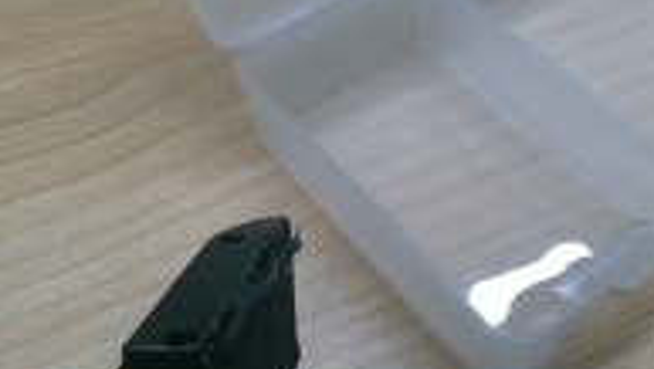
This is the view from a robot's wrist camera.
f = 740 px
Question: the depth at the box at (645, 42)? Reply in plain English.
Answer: That's 153 mm.

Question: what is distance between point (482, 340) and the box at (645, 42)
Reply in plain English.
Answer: Close to 79 mm.

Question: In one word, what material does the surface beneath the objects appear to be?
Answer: Wood

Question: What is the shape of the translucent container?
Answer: The translucent container is rectangular.

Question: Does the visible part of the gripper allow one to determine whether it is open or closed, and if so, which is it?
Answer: It cannot be determined clearly.

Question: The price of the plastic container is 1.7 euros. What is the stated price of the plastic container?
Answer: The stated price of the plastic container is 1.7 euros.

